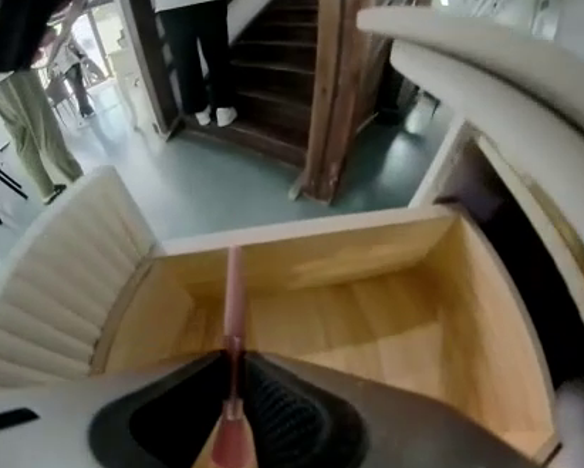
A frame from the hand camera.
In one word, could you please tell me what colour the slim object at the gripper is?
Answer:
Pink.
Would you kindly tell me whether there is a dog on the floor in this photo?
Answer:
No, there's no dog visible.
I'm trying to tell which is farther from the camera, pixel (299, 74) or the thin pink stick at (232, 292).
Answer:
Pixel (299, 74)
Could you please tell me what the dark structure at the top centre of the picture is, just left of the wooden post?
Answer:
A wooden staircase.
